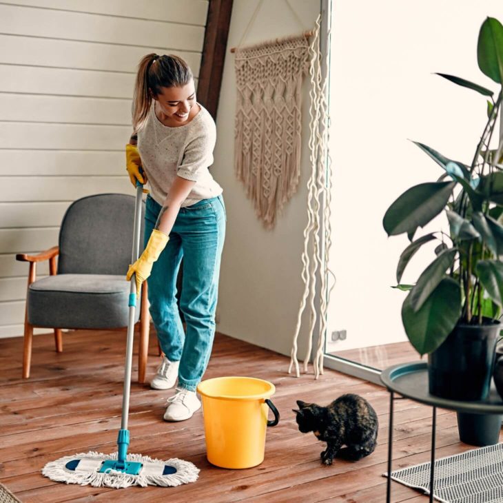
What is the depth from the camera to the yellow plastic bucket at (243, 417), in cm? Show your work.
Edge pixels: (238, 376), (238, 469)
Physical span across the view ≈ 28.1 cm
Apparent span = 469 - 376 = 93 px
Focal length ≈ 720 px
Distance = focal length × physical span / apparent span = 720 × 28.1 / 93 = 217.5 cm
